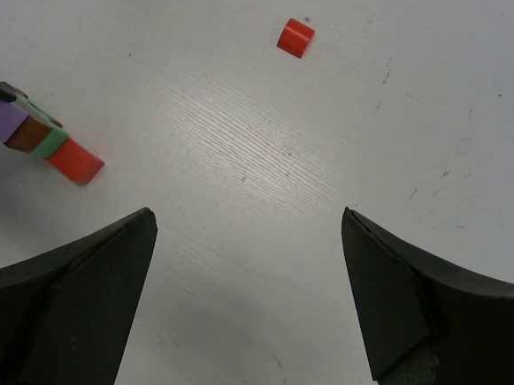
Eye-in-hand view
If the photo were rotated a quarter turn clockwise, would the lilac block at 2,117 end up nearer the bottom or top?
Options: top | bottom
top
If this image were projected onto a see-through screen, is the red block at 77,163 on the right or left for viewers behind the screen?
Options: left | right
right
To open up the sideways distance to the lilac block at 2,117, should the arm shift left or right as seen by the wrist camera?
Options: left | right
right
